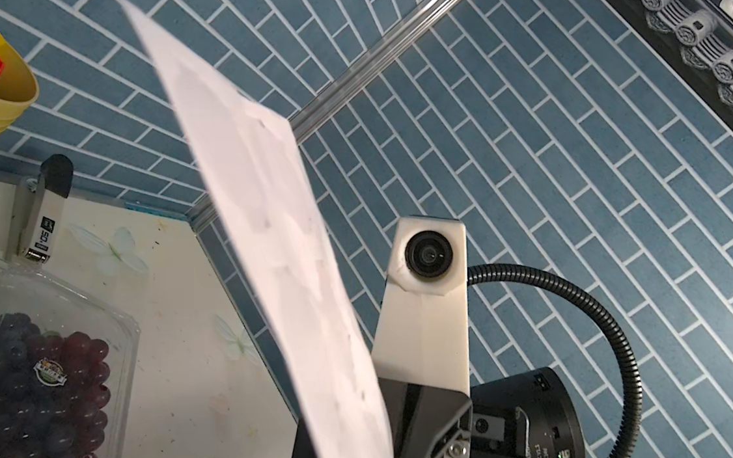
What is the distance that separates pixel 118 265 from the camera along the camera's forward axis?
636 mm

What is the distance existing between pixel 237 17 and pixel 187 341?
1.445 feet

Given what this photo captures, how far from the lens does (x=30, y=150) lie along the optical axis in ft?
1.939

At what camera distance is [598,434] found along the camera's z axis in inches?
26.95

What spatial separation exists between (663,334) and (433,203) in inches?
16.63

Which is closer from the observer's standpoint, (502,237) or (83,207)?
(83,207)

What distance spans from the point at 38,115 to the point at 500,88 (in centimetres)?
70.2

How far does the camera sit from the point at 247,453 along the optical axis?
0.619m

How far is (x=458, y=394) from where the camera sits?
157mm

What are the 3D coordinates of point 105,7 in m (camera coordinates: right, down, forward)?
(-0.291, -0.233, 0.507)

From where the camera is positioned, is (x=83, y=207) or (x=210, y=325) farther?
(x=210, y=325)

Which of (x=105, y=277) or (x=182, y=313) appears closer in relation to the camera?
(x=105, y=277)

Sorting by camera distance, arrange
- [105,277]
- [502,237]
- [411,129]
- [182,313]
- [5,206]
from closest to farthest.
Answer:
1. [5,206]
2. [105,277]
3. [182,313]
4. [502,237]
5. [411,129]

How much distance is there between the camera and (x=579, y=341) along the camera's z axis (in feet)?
2.326

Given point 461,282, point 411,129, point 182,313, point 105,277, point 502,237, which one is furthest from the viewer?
point 411,129

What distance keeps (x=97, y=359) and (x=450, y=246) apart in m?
0.386

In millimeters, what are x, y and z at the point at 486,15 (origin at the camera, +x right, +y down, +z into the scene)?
(230, -378, 820)

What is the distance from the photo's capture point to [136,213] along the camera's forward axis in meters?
0.740

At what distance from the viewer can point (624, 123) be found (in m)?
0.725

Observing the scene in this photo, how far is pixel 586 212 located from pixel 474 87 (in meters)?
0.293

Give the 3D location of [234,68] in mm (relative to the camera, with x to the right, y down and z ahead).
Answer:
(-203, -231, 687)

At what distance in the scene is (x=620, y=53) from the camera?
0.742 meters

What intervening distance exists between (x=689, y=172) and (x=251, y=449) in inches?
31.00
